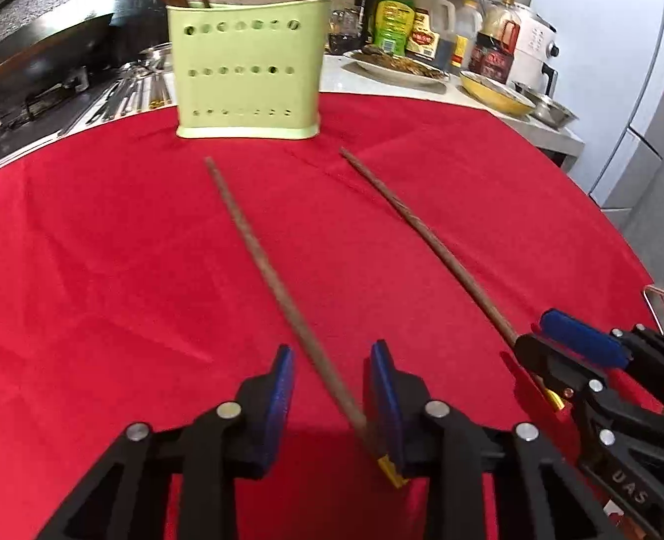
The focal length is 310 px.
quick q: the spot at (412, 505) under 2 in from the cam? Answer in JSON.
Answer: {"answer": false}
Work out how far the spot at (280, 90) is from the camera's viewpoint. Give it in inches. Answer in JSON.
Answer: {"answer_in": 9}
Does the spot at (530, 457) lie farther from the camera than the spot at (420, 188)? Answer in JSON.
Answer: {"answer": false}
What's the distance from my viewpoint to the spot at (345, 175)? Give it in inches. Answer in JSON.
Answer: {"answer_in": 9}
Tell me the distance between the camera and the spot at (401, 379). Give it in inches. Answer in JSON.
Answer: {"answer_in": 4}
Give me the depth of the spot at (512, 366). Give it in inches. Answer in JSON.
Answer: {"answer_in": 6}
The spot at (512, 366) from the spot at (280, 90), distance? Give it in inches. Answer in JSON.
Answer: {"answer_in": 11}
